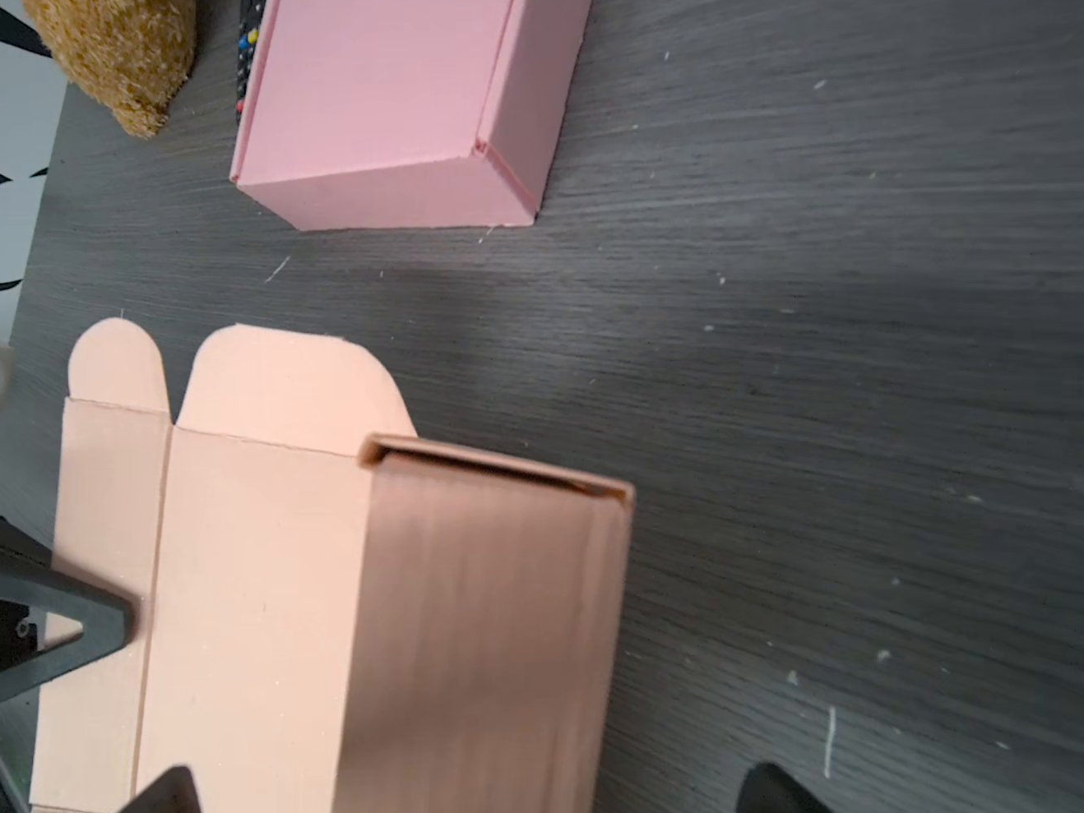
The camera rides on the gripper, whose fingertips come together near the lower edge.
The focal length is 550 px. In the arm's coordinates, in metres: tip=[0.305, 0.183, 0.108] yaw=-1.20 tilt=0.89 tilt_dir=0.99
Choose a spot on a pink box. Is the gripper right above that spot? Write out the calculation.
Pink box: at (407, 90)
Going straight down, the gripper lands at: (646, 710)
Error right in the image ~ -0.057 m
Error up in the image ~ 0.203 m
Image right, in the arm's axes = (cos(yaw), sin(yaw)) = (cos(-1.20), sin(-1.20)) = (0.362, -0.932)
Image up, in the arm's axes = (-sin(yaw), cos(yaw)) = (0.932, 0.362)
Move = error right * image right + error up * image up = -0.057 * (0.362, -0.932) + 0.203 * (0.932, 0.362) = (0.169, 0.127) m
New position = tip + move = (0.305, 0.183) + (0.169, 0.127) = (0.474, 0.310) m
Distance to move = sqrt(0.169**2 + 0.127**2) = 0.211 m
Lined up (within 0.02 m)? 0.211 >= 0.02, so no
